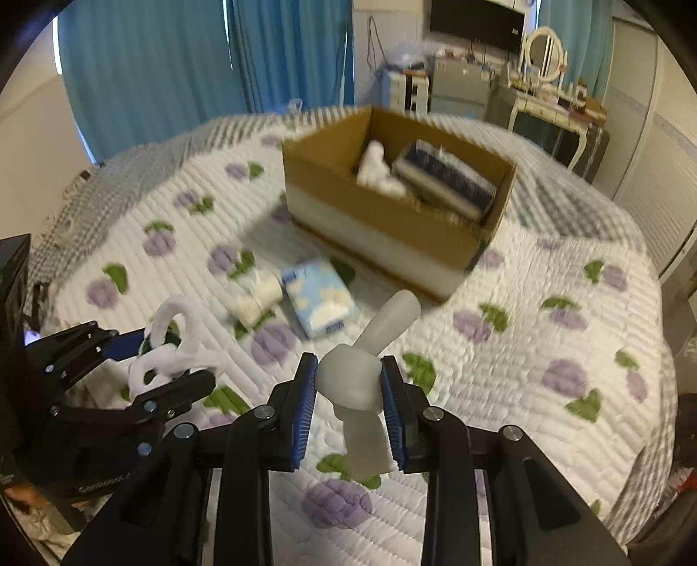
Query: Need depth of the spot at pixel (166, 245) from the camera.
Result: approximately 28.3cm
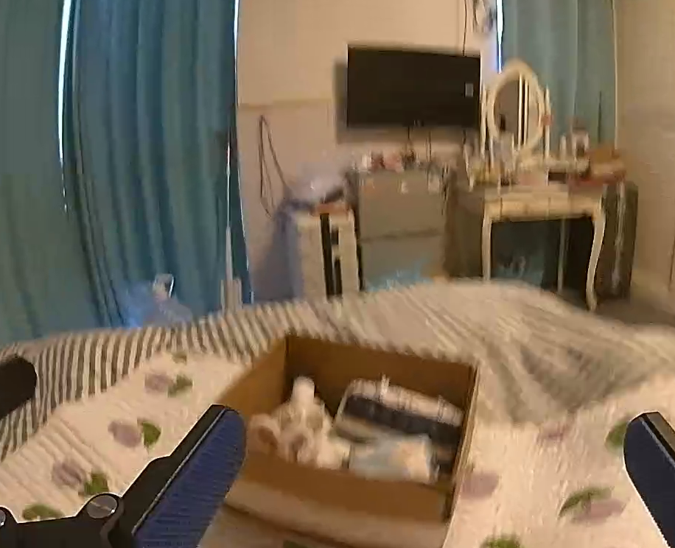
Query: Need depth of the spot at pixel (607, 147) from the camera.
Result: approximately 213.7cm
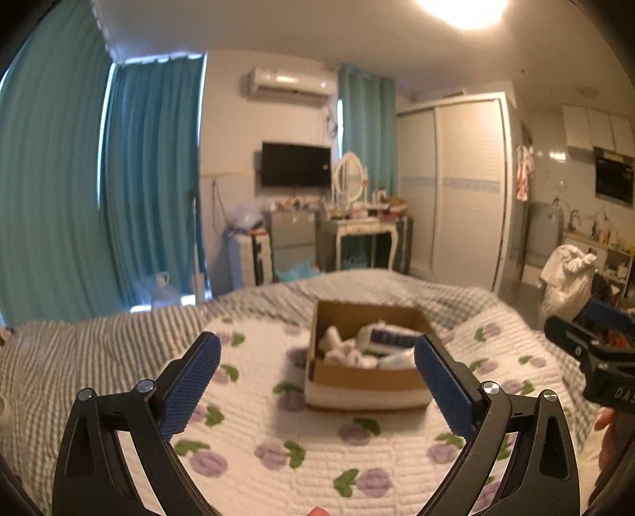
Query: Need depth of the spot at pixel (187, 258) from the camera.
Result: approximately 198.0cm
